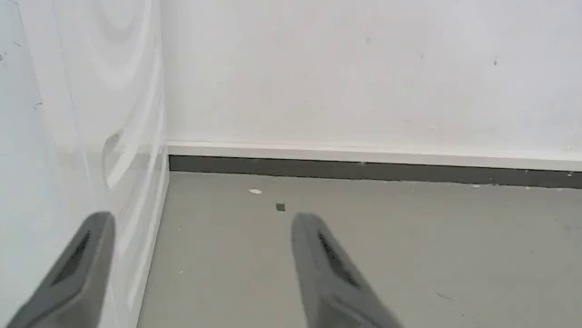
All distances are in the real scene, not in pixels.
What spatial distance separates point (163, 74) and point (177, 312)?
1.371 feet

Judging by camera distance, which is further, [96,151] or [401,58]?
[401,58]

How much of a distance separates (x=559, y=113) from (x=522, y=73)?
0.120 m

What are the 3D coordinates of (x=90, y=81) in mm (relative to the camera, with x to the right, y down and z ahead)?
(-169, -72, 361)

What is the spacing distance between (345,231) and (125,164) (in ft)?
1.471

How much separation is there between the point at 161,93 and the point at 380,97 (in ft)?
1.278

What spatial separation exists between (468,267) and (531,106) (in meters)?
0.319

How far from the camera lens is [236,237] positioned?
0.772 meters

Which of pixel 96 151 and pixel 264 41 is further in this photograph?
pixel 264 41

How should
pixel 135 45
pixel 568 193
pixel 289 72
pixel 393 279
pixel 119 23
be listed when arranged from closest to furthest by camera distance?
pixel 119 23 < pixel 135 45 < pixel 393 279 < pixel 289 72 < pixel 568 193

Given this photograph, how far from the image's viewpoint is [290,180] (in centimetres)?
92.2

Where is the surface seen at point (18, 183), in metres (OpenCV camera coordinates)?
(-0.195, 0.013, 0.291)

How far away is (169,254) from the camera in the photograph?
71.8 centimetres

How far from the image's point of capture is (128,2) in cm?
49.9

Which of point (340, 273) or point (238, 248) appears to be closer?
point (340, 273)

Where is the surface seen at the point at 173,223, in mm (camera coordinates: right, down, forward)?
(-210, 105, 783)

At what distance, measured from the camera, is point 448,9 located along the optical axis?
0.787 metres

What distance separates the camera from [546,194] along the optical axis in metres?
0.973

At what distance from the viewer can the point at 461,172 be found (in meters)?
0.948

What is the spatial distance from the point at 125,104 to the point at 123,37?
2.86 inches

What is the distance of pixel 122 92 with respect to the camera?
0.472m

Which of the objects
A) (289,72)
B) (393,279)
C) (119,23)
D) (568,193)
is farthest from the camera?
(568,193)

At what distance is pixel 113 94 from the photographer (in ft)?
1.439
